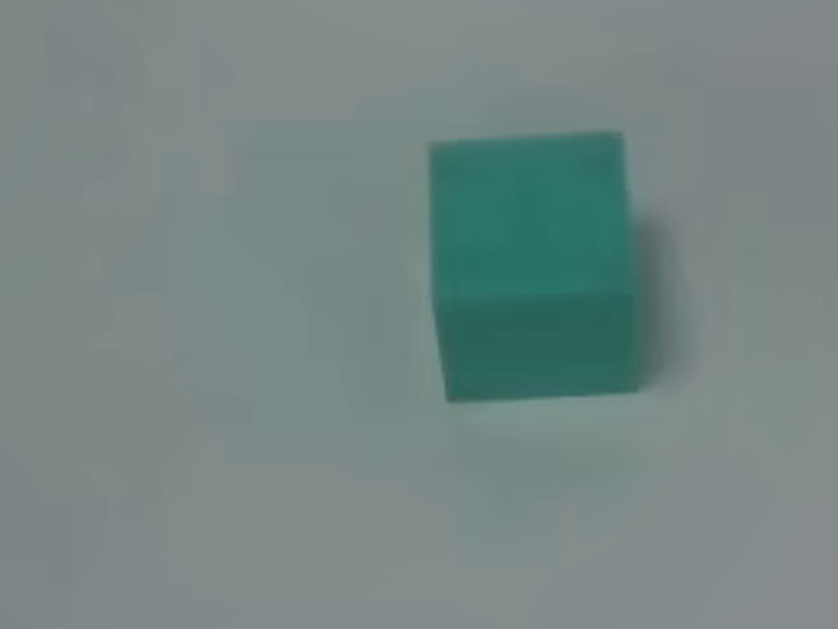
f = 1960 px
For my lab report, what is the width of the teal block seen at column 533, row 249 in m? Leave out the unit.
0.040
